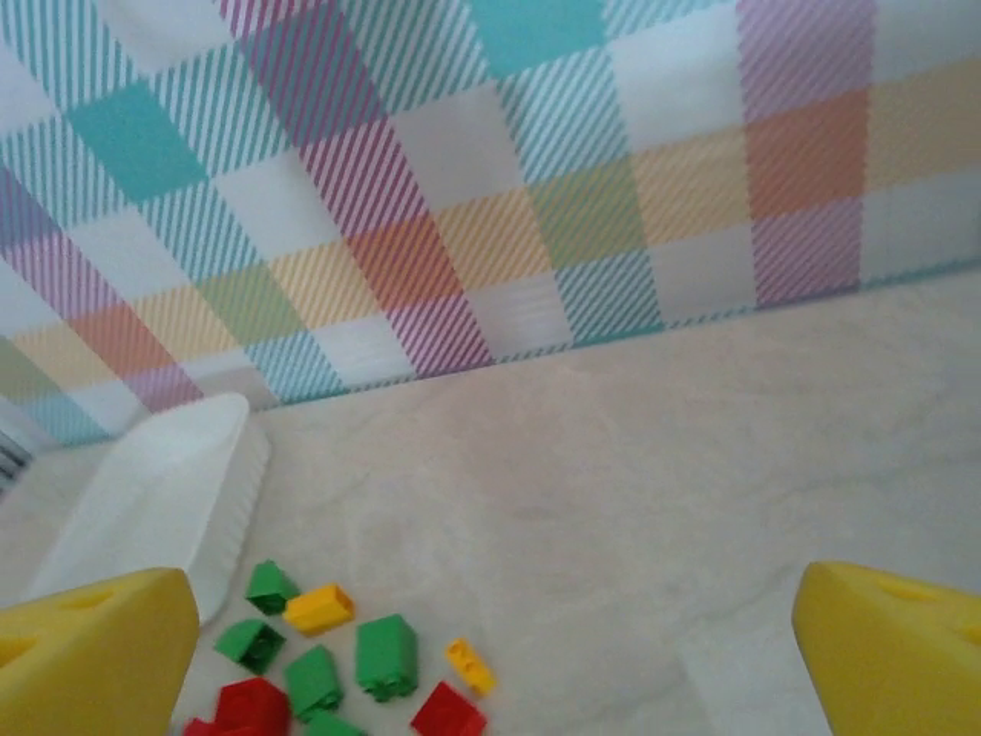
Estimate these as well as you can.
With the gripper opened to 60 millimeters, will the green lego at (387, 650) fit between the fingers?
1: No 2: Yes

2: Yes

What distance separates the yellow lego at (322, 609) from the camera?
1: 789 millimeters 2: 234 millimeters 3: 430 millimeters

3: 430 millimeters

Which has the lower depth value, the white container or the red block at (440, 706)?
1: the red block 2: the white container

1: the red block

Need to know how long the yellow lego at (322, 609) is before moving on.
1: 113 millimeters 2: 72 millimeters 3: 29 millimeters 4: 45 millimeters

4: 45 millimeters

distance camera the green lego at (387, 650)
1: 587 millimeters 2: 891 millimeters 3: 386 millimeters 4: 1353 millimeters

3: 386 millimeters

